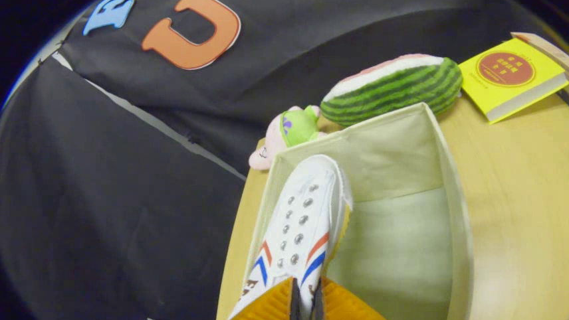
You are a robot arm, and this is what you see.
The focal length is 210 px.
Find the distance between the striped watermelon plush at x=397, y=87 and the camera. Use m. 0.304 m
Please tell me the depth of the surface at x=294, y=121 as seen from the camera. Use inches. 17.3 in
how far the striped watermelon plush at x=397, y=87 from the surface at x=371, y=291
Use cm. 36.0 cm
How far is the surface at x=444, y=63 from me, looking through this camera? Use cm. 27.0 cm
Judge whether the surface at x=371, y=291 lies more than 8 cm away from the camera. yes
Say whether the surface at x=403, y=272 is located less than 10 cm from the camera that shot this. no
